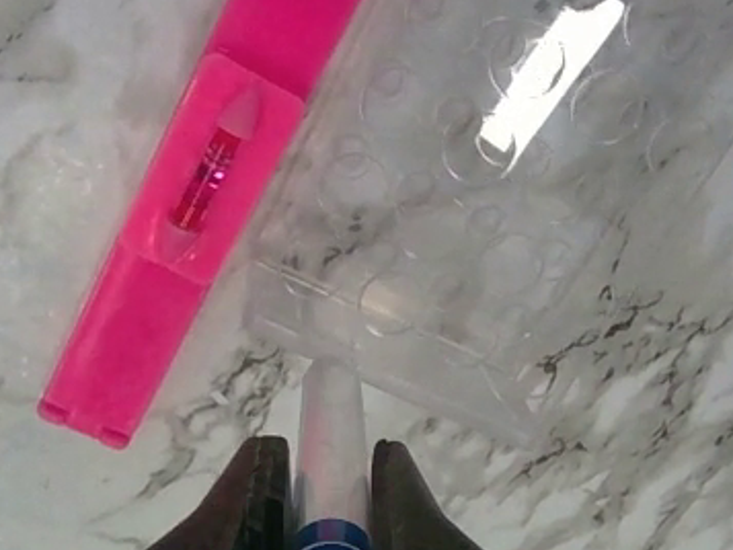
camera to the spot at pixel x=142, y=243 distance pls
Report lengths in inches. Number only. 8.3
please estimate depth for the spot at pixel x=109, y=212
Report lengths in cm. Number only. 21.7
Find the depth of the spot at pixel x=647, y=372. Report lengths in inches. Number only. 9.6
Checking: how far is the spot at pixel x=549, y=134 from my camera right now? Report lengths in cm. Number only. 21.8
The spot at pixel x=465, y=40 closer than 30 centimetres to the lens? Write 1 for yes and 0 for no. 1
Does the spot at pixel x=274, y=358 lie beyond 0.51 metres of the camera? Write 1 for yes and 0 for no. 0
